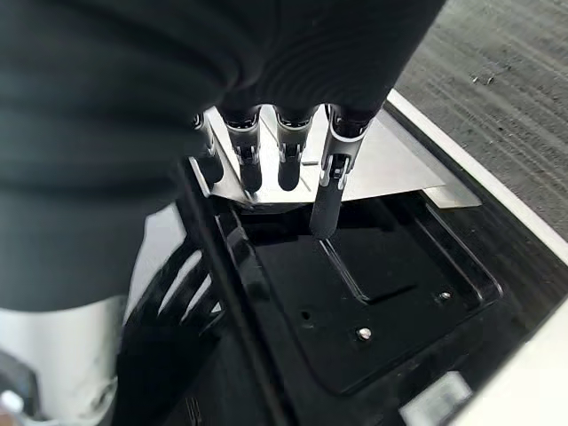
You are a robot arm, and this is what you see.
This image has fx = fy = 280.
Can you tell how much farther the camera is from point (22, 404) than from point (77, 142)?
Along the optical axis, point (22, 404) is offset behind point (77, 142) by 3.9 cm.

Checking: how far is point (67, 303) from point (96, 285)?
Taking depth into account, point (67, 303) and point (96, 285) are 1.0 cm apart.

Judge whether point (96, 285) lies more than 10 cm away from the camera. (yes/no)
no

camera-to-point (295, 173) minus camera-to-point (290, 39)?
Compared with point (290, 39), point (295, 173) is farther from the lens by 9.8 cm.

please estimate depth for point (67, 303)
The image puts point (67, 303) at a depth of 6.7 cm.

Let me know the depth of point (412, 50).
The z-distance from the camera to point (412, 50) is 7.1 cm.

